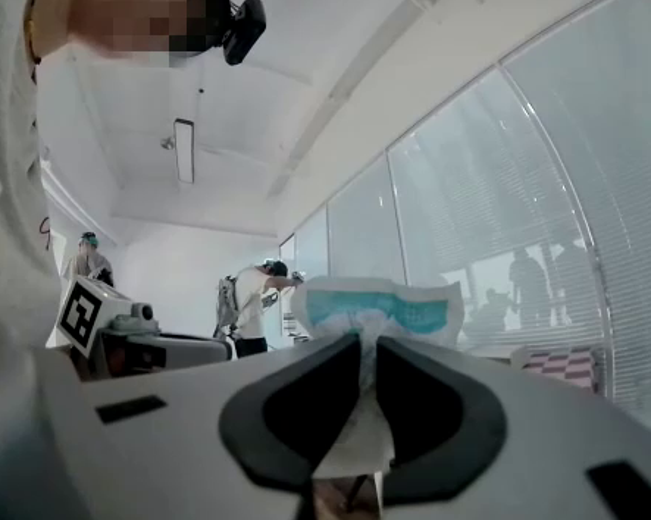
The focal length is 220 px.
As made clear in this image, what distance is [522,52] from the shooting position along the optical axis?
625 mm

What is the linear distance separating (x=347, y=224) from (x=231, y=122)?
6.944 feet

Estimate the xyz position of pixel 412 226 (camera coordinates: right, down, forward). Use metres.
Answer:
(0.613, -0.231, 1.482)

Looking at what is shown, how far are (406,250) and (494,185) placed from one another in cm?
75.5

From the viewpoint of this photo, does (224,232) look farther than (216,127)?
Yes

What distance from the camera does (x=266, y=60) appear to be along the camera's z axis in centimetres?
180.8

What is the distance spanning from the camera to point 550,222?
683 mm

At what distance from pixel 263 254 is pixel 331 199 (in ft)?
7.33

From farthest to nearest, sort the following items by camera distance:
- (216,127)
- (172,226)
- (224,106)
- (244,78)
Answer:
(172,226) → (216,127) → (224,106) → (244,78)

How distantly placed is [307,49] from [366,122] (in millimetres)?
1000

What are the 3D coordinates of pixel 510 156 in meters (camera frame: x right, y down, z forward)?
(0.962, -0.536, 0.829)

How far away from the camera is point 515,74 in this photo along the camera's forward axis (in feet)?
2.32

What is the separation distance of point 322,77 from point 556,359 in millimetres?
3032

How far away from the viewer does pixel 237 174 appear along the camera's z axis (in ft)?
12.54

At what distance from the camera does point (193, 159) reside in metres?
2.46

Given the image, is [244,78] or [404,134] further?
[244,78]

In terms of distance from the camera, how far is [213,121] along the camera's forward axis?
8.339ft

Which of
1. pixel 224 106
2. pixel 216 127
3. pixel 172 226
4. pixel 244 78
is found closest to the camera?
pixel 244 78

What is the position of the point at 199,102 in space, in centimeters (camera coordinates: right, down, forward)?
(-162.9, -182.0, 220.5)

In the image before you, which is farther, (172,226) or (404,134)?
(172,226)

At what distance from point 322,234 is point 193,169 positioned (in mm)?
1910

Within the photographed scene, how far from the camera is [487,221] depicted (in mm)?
981

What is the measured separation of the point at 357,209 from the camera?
209.7cm
